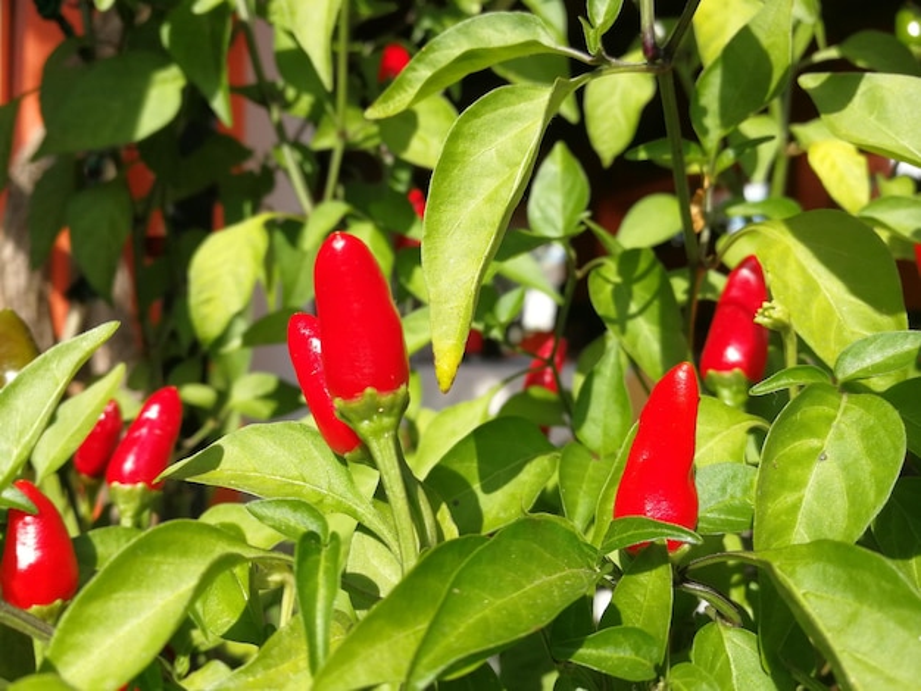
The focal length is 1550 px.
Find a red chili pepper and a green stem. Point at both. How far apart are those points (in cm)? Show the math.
Red chili pepper: pixel (664, 456), depth ≈ 24.8 cm
Green stem: pixel (681, 193), depth ≈ 30.0 cm
Difference in the image plane ≈ 4.8 cm
Depth difference = 30.0 - 24.8 = 5.2 cm
Straight-line distance = √(difference in the image plane² + depth difference²) = √(4.8² + 5.2²) = 7.1 cm
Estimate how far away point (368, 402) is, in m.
0.250
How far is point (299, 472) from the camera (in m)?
0.258
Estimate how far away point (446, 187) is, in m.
0.250
